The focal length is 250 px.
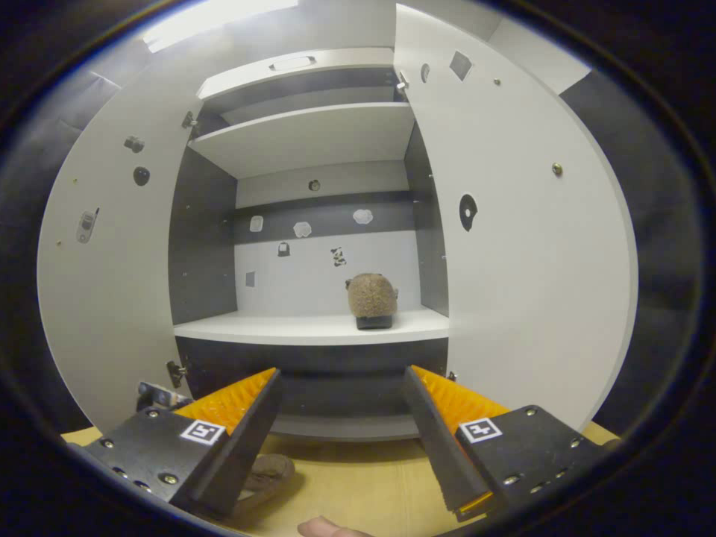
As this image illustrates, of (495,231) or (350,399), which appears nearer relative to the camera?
(495,231)

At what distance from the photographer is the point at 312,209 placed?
0.614 metres

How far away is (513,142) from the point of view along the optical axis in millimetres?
124

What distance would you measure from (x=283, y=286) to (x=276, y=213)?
228mm

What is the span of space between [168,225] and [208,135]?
256 mm

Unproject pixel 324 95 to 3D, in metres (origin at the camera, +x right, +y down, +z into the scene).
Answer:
(-0.078, -0.527, 0.475)

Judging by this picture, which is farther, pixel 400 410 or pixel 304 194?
pixel 304 194

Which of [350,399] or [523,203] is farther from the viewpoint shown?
[350,399]

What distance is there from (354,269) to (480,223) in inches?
16.46

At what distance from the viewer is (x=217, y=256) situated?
1.726 feet

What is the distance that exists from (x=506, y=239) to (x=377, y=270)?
1.440 ft

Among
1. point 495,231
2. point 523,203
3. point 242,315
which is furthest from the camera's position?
point 242,315

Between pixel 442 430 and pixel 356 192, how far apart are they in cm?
61.9

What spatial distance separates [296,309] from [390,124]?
22.23 inches

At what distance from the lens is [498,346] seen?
0.176 meters

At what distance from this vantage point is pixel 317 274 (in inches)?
23.85

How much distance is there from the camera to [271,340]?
1.056 ft

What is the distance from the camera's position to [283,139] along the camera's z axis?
1.522 ft

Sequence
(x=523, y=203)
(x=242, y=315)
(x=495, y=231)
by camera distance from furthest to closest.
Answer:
(x=242, y=315)
(x=495, y=231)
(x=523, y=203)

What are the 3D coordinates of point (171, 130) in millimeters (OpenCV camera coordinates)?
(-368, -325, 289)

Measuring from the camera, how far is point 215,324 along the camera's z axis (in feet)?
1.269

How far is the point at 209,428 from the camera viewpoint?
0.056 meters

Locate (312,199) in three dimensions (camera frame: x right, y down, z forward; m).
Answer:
(-0.120, -0.213, 0.615)
